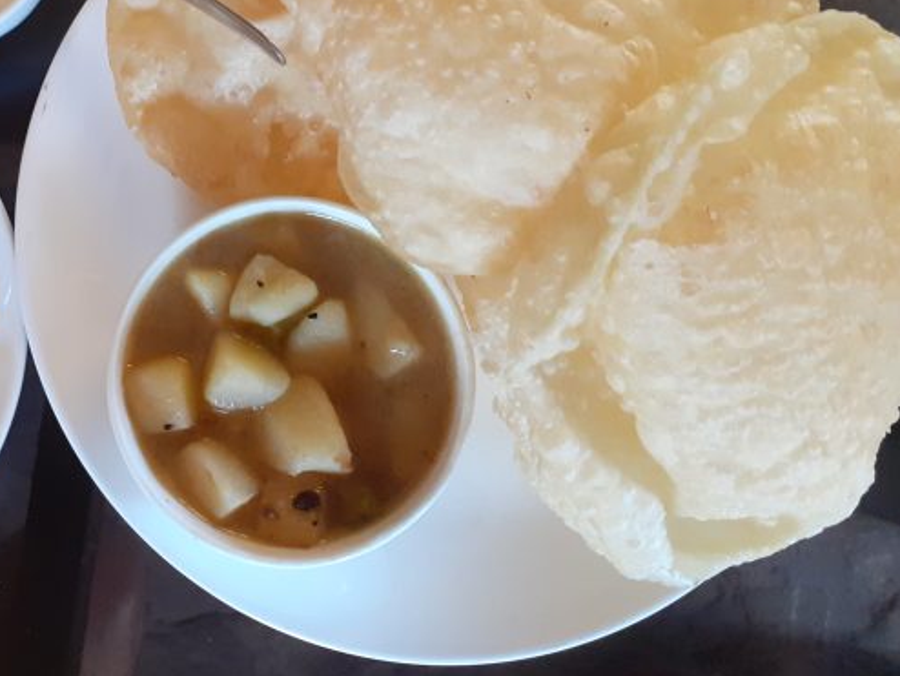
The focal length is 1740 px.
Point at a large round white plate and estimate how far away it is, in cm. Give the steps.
Pixel: (345, 605)
Edges: (22, 179), (531, 655)
Size in pixels = sqrt((531 - 22)^2 + (655 - 179)^2) = 697 px
Real size ≈ 22.7 cm
Depth = focal length * real size / size in pixels = 1740 * 22.7 / 697 = 56.7 cm
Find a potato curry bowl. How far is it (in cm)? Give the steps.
Pixel: (290, 381)
Edges: (170, 246), (410, 520)
Size in pixels = sqrt((410 - 170)^2 + (520 - 246)^2) = 364 px
Real size ≈ 11.6 cm
Depth = focal length * real size / size in pixels = 1740 * 11.6 / 364 = 55.5 cm
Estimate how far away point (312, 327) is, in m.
0.555
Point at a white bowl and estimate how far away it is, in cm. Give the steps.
Pixel: (246, 543)
Edges: (130, 296), (436, 492)
Size in pixels = sqrt((436 - 130)^2 + (492 - 296)^2) = 363 px
Real size ≈ 11.3 cm
Depth = focal length * real size / size in pixels = 1740 * 11.3 / 363 = 54.2 cm
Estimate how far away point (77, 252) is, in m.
0.572
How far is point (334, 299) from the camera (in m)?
0.561
